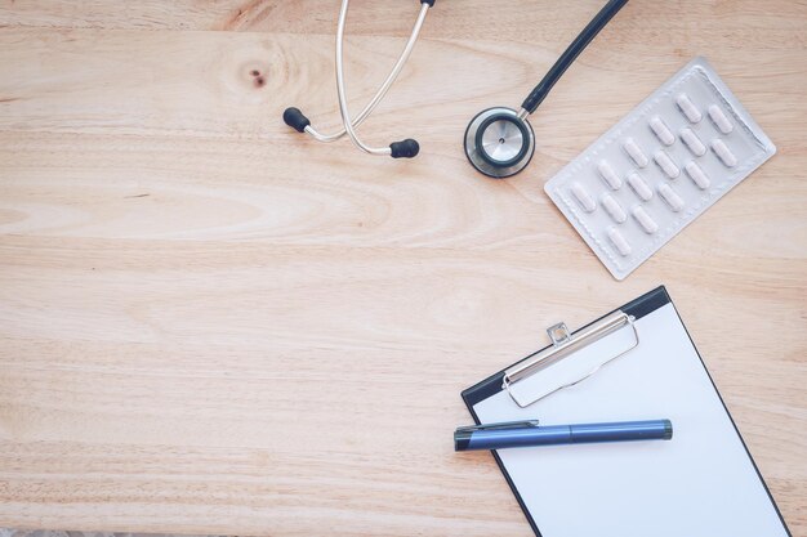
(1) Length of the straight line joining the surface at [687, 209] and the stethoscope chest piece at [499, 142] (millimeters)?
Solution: around 129mm
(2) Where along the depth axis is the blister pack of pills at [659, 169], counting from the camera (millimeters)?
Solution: around 681mm
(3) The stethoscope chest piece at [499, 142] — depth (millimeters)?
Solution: around 682mm
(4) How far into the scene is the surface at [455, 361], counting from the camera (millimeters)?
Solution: around 684mm
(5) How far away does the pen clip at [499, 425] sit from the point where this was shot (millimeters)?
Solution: around 673mm
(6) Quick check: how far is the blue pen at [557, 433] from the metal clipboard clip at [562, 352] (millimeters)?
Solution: around 52mm
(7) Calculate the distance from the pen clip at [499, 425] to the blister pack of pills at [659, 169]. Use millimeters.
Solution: around 195mm
